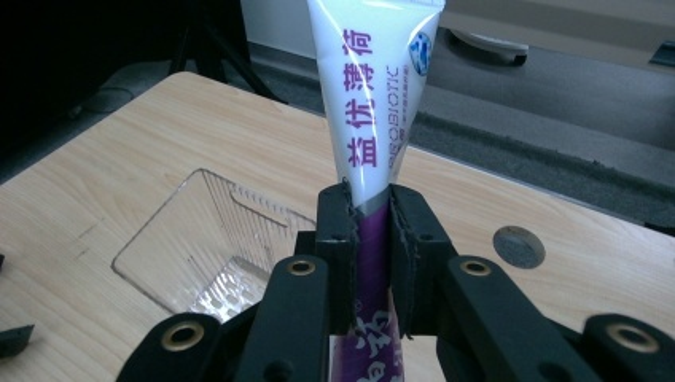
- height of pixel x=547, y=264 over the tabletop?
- 0.000 metres.
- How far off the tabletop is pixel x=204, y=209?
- 0.085 metres.
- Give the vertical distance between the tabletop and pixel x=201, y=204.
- 0.091 metres.
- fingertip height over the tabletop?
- 0.213 metres.
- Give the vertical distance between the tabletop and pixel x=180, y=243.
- 0.073 metres.
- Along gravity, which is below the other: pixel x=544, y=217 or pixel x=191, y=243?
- Pixel x=544, y=217.
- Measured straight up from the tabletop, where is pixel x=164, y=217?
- 0.104 metres.
